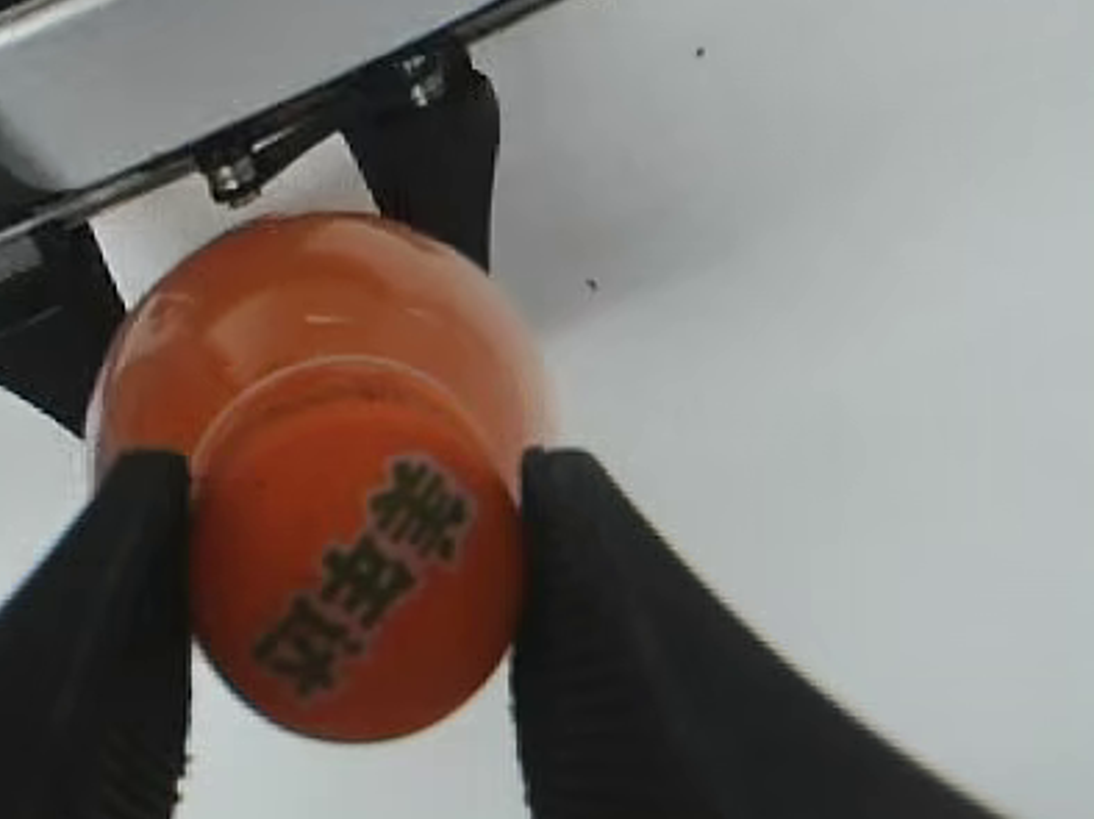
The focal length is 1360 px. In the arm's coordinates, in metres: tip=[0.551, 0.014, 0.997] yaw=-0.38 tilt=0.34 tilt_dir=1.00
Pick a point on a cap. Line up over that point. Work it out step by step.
Cap: at (354, 584)
Spot straight below the gripper: (360, 559)
Gap right in the picture ≈ -0.002 m
Gap up in the picture ≈ 0.001 m
Picture right, in the arm's axes = (cos(yaw), sin(yaw)) = (cos(-0.38), sin(-0.38)) = (0.929, -0.371)
Picture up, in the arm's axes = (-sin(yaw), cos(yaw)) = (0.371, 0.929)
Move = gap right × picture right + gap up × picture up = -0.002 × (0.929, -0.371) + 0.001 × (0.371, 0.929) = (-0.001, 0.002) m
New position = tip + move = (0.551, 0.014) + (-0.001, 0.002) = (0.550, 0.016) m
Length of the move = √((-0.001)² + 0.002²) = 0.002 m
Already lined up (within 0.02 m)? 0.002 < 0.02, so yes
